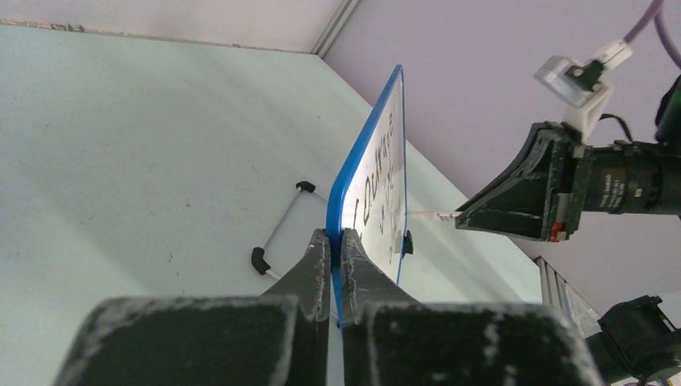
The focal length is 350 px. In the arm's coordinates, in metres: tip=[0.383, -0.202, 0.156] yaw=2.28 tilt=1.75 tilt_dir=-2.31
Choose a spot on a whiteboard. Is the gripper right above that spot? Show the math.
Whiteboard: at (362, 176)
Going straight down, the gripper lands at: (213, 377)
Offset right in the picture: about 0.010 m
Offset up in the picture: about 0.045 m
Picture right, in the arm's axes = (cos(yaw), sin(yaw)) = (cos(2.28), sin(2.28)) = (-0.651, 0.759)
Picture up, in the arm's axes = (-sin(yaw), cos(yaw)) = (-0.759, -0.651)
Move = offset right * picture right + offset up * picture up = 0.010 * (-0.651, 0.759) + 0.045 * (-0.759, -0.651) = (-0.041, -0.022) m
Goal = tip + move = (0.383, -0.202) + (-0.041, -0.022) = (0.342, -0.224) m
Length of the move = sqrt((-0.041)^2 + (-0.022)^2) = 0.047 m
Lined up (within 0.02 m)? 0.047 >= 0.02, so no
